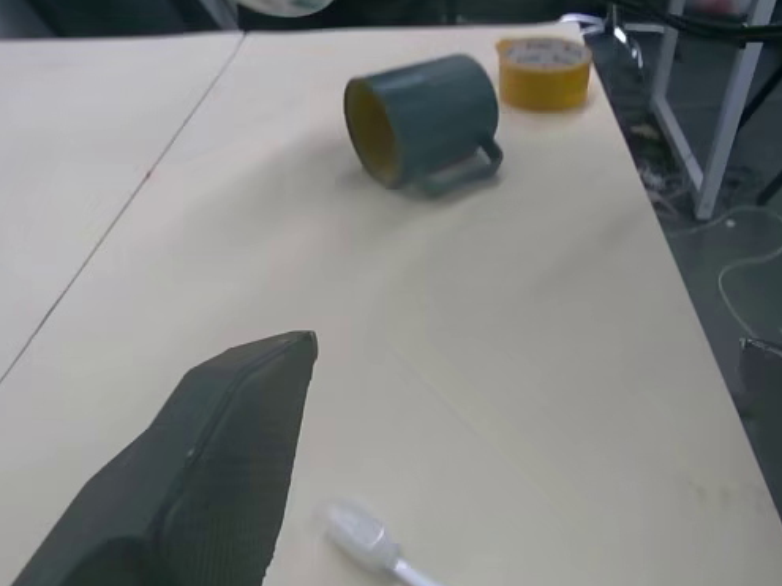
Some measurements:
Would the yellow tape roll make it through a 4 cm-wide passage?
no
Depth estimate for the yellow tape roll, please. I need it in cm. Leave out the unit.
57.0
